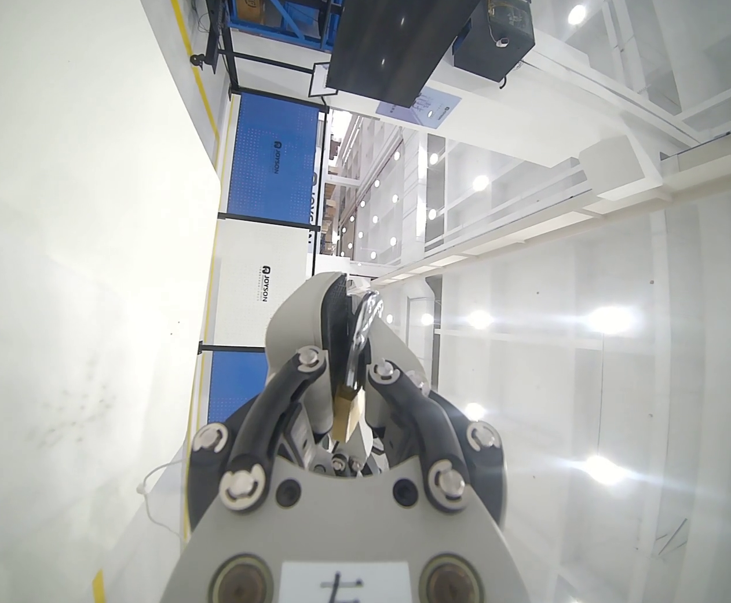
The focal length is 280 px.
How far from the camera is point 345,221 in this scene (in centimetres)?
1058.9

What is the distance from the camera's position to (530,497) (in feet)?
19.554

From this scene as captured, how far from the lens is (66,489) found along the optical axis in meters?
0.206

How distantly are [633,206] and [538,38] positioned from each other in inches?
123.27

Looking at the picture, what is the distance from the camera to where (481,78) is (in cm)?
298.2

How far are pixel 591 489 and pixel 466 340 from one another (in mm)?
4044

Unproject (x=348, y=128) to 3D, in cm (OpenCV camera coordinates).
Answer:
(-59.3, -623.7, 983.7)

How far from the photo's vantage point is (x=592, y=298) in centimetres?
516.9

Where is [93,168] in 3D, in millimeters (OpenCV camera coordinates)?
(-225, -110, 206)

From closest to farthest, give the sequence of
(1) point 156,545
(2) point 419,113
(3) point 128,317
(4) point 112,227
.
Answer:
(4) point 112,227 < (3) point 128,317 < (1) point 156,545 < (2) point 419,113

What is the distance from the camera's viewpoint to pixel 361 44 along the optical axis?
1.924m

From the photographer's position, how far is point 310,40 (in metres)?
2.335

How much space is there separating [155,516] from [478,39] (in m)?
4.862

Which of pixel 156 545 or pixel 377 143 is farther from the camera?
pixel 377 143

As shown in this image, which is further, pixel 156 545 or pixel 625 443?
pixel 625 443

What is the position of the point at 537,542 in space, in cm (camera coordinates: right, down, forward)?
(373.6, 522.9, 572.7)

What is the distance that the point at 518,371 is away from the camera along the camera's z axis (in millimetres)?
6467

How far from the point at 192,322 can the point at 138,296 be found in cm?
24.9

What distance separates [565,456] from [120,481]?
7.298m

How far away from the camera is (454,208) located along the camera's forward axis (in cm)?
773.8

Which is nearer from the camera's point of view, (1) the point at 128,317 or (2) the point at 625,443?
(1) the point at 128,317

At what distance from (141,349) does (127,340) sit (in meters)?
0.041

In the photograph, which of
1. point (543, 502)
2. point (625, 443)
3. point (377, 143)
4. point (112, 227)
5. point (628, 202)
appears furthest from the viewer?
point (377, 143)
